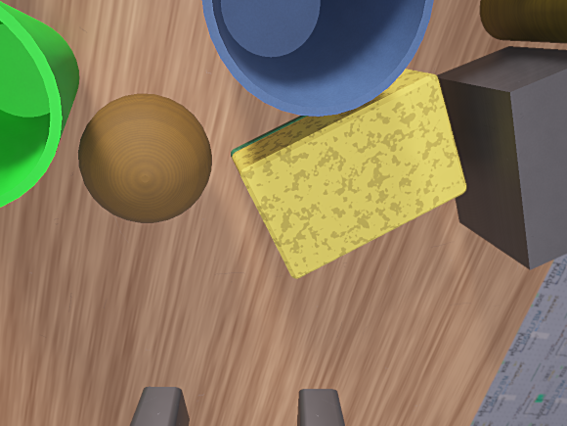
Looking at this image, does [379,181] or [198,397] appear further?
[198,397]

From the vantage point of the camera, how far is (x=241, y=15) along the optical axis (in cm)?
21.0

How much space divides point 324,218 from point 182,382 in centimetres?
14.7

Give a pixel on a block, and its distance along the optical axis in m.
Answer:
(523, 149), 0.206 m

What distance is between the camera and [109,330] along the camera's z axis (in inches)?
10.27

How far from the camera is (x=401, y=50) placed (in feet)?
0.519

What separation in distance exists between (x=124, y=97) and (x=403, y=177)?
134mm

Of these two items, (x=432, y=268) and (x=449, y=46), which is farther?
(x=432, y=268)

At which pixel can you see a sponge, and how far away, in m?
(352, 172), 0.217 m

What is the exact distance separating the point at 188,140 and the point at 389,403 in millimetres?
257

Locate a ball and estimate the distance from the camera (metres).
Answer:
(145,158), 0.174 metres

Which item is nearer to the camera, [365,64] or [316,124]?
[365,64]

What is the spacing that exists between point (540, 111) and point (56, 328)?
0.268m

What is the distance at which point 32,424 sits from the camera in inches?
10.72

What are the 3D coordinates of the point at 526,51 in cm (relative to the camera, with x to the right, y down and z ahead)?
(12.5, -8.3, 23.4)

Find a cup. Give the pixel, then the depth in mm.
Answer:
(11, 100), 201 mm

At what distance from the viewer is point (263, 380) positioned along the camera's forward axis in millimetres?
301

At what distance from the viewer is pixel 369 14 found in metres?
0.180

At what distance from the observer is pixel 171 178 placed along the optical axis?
0.590 ft

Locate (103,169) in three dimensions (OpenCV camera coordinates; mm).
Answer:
(-70, -17, 175)

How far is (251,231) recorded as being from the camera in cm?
25.8

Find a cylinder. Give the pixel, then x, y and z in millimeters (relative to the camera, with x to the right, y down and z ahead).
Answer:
(538,6), at (114, -92, 203)
